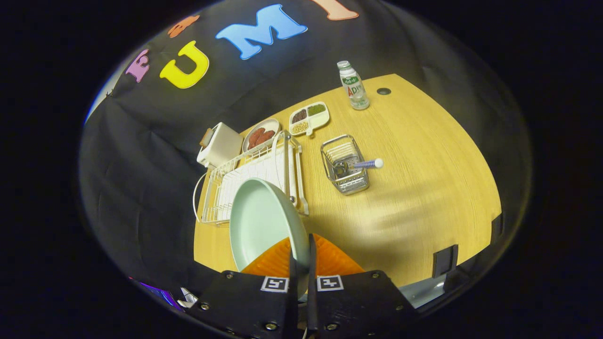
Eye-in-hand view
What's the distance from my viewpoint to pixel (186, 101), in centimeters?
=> ~53.8 centimeters
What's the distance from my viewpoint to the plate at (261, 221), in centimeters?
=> ~20.9 centimeters
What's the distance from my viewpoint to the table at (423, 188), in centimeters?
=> ~24.9 centimeters
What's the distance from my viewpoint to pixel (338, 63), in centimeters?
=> ~29.9 centimeters
